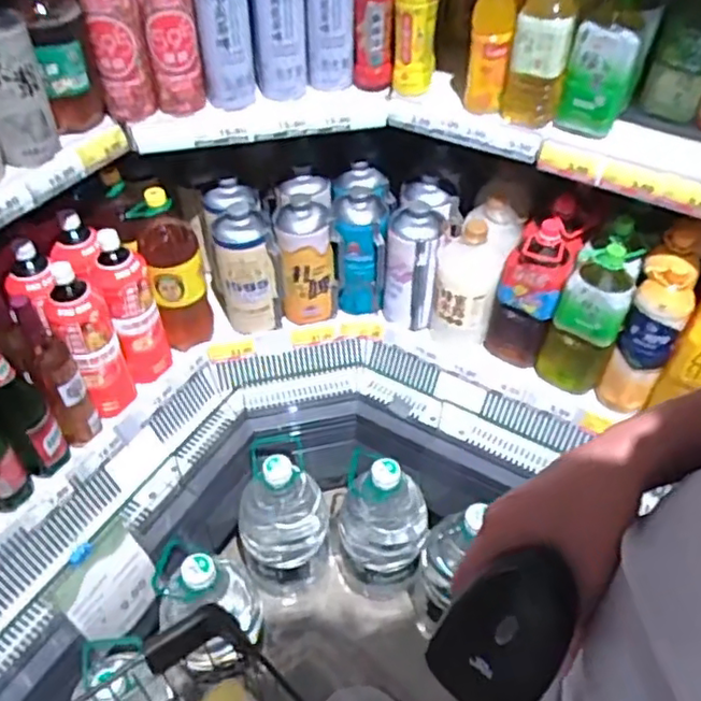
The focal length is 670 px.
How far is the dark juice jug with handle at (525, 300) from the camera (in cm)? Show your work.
Endpoints: (558, 217), (499, 358)
True size ≈ 29.1 cm
Size in pixels = √((558 - 499)² + (358 - 217)²) = 153 px
Distance = focal length · true size / size in pixels = 670 · 29.1 / 153 = 127.4 cm
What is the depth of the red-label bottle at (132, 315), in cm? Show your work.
Endpoints: (101, 228), (159, 376)
True size ≈ 28.8 cm
Size in pixels = √((159 - 101)² + (376 - 228)²) = 159 px
Distance = focal length · true size / size in pixels = 670 · 28.8 / 159 = 121.4 cm
